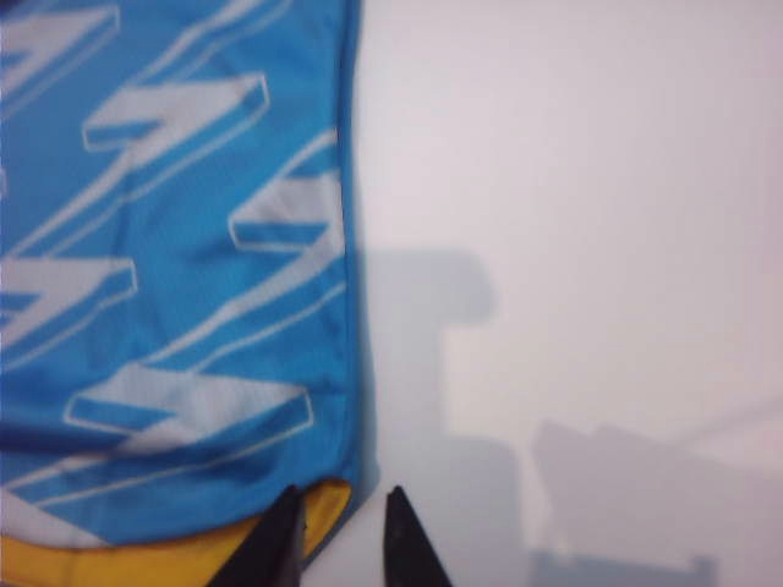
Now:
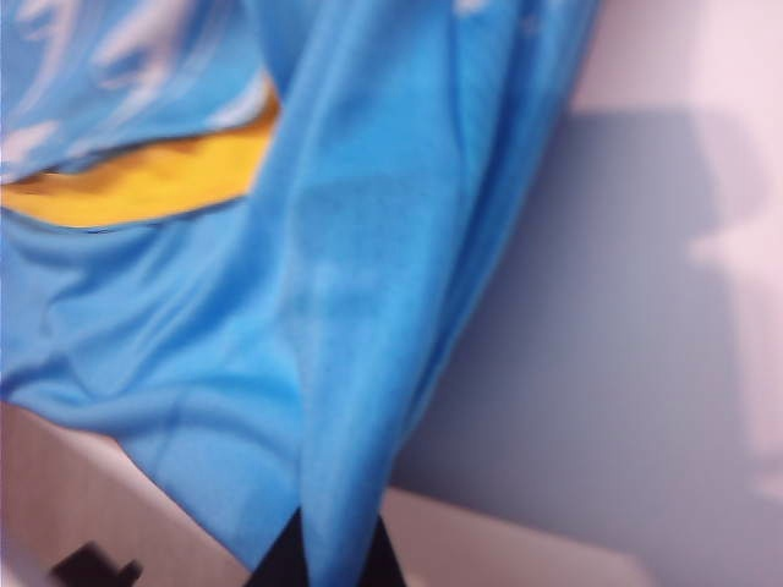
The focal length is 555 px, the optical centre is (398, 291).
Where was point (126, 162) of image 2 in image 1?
out of view
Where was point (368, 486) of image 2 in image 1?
on the gripper
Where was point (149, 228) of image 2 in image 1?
out of view
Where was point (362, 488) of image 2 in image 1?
on the gripper
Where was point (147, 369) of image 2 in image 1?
out of view
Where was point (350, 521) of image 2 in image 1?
on the gripper
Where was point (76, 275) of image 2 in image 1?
out of view
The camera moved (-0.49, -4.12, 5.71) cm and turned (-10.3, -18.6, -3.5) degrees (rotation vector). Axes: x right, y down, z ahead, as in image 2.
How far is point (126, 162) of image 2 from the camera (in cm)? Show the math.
In image 1: out of view, so can't triangulate
Depth ≈ 24.2 cm
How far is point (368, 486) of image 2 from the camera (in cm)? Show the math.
In image 1: it moves with the camera, so can't triangulate
Depth ≈ 9.6 cm
